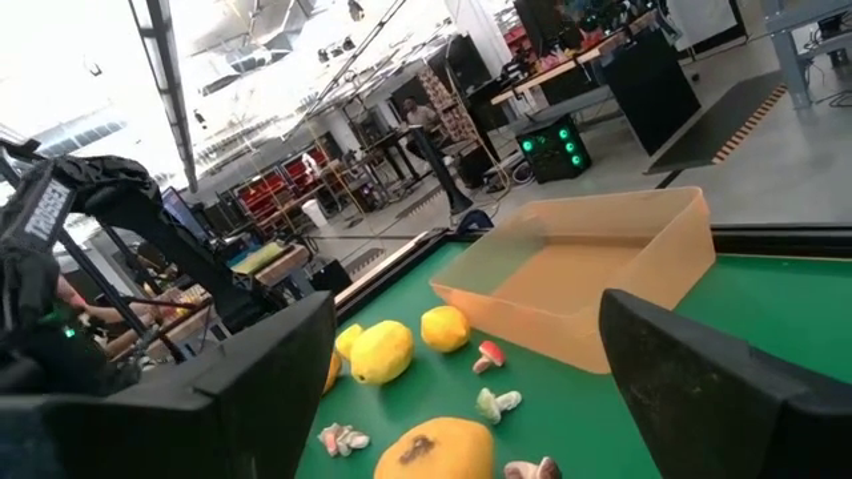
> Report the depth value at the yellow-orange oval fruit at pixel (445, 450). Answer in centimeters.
roughly 27.9 cm
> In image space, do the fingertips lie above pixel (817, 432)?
yes
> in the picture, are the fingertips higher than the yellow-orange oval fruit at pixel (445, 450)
yes
